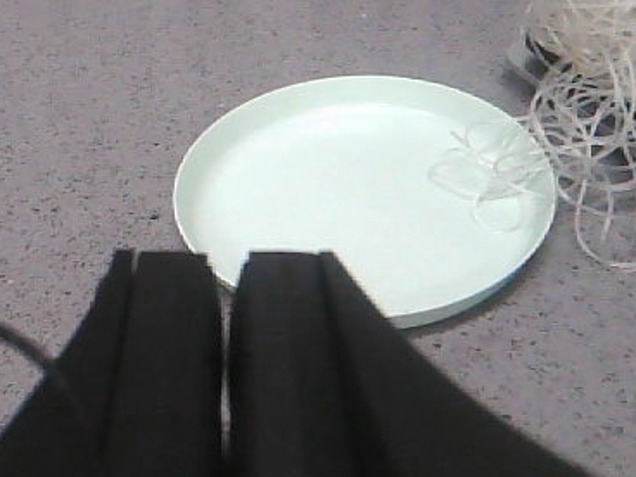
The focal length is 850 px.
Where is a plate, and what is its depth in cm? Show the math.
Location: (320, 165)
Edges: (189, 150), (544, 234)
Apparent size = sqrt((544 - 189)^2 + (234 - 150)^2) = 365 px
Physical size: about 18.2 cm
Distance = focal length * physical size / apparent size = 850 * 18.2 / 365 = 42.4 cm
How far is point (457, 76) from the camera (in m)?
0.518
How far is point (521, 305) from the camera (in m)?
0.365
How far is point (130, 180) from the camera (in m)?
0.472
